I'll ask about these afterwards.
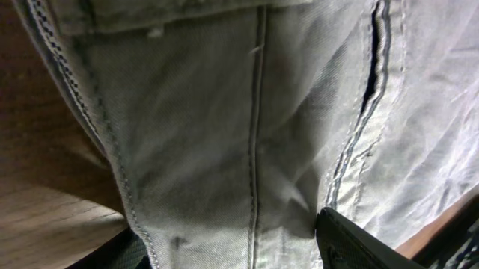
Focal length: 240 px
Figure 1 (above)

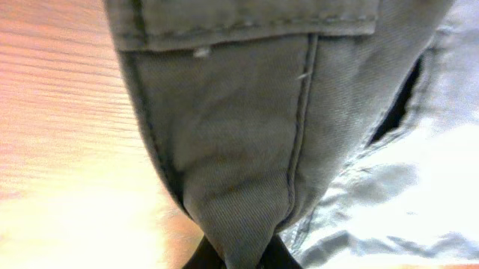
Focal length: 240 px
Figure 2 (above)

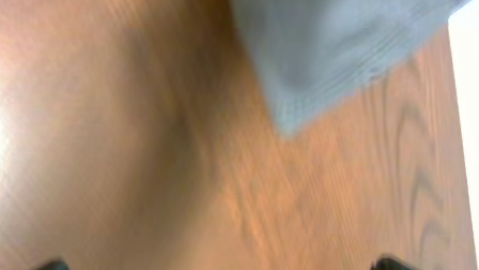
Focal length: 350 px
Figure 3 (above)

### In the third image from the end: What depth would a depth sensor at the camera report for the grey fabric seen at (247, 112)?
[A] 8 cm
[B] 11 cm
A

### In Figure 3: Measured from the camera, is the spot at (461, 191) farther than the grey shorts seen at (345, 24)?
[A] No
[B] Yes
B

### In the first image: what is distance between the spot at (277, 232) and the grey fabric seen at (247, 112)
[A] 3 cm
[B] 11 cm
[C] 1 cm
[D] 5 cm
D

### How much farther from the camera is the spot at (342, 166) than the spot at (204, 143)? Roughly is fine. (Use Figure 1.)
4 cm

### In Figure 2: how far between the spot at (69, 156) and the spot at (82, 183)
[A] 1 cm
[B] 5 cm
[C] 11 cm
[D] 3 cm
D

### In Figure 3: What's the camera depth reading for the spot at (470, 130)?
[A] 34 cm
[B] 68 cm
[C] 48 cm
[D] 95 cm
C

